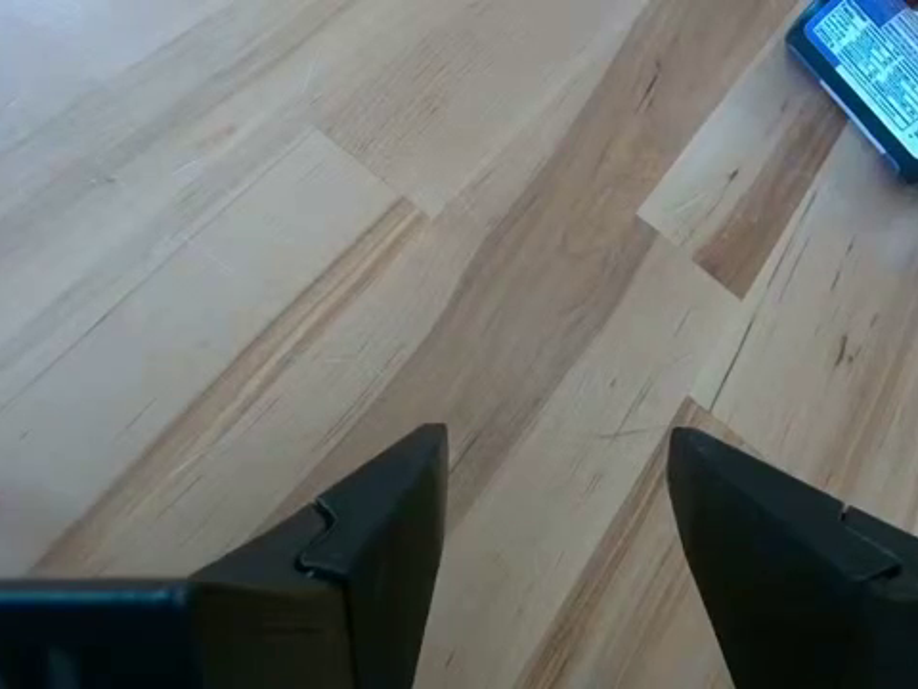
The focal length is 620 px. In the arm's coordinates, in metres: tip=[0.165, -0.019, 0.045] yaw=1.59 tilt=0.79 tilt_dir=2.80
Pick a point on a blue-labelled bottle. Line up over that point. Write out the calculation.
Blue-labelled bottle: pixel (901, 79)
Where the gripper would land: (486, 498)
Error right in the picture ≈ 0.137 m
Error up in the picture ≈ 0.143 m
Picture right, in the arm's axes = (cos(yaw), sin(yaw)) = (cos(1.59), sin(1.59)) = (-0.019, 1.000)
Picture up, in the arm's axes = (-sin(yaw), cos(yaw)) = (-1.000, -0.019)
Move = error right × picture right + error up × picture up = 0.137 × (-0.019, 1.000) + 0.143 × (-1.000, -0.019) = (-0.146, 0.134) m
Goal = tip + move = (0.165, -0.019) + (-0.146, 0.134) = (0.019, 0.115) m
Length of the move = √((-0.146)² + 0.134²) = 0.198 m
Lined up already (within 0.02 m)? 0.198 ≥ 0.02, so no
